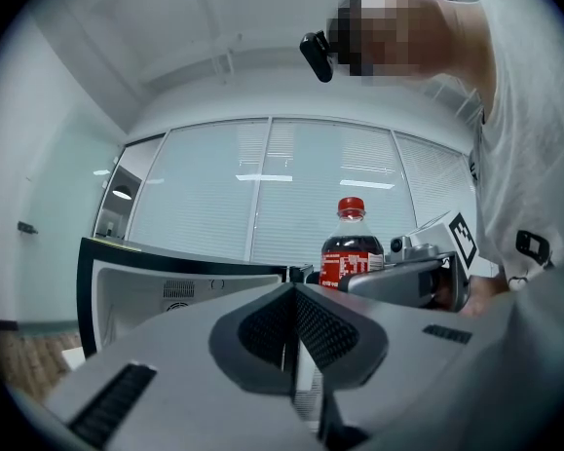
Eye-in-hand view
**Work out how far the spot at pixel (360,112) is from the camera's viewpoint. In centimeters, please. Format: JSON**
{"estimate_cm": 102.0}

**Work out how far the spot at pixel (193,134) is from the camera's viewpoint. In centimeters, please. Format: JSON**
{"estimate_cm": 113.5}

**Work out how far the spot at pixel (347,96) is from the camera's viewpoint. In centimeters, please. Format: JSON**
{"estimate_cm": 108.3}

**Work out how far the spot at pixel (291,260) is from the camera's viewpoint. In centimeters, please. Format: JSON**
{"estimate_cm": 80.0}

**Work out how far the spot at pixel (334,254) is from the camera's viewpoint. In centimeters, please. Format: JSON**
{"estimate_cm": 11.5}

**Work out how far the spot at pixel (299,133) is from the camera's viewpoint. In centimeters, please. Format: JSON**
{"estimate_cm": 102.5}

